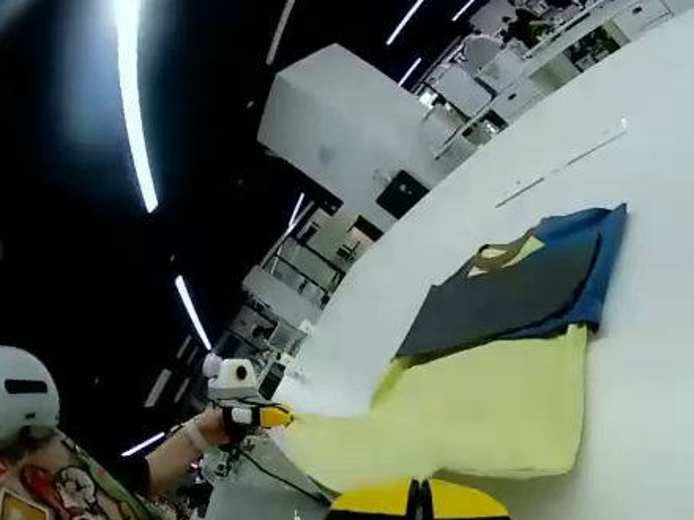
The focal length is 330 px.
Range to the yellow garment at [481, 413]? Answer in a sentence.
The yellow garment at [481, 413] sits about 23.9cm away.
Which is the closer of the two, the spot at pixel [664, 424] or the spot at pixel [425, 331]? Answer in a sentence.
The closer one is the spot at pixel [664, 424].
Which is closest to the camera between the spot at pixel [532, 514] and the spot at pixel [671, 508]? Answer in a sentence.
The spot at pixel [671, 508] is closest.
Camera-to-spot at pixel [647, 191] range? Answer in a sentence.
It's roughly 23.0cm from the lens.
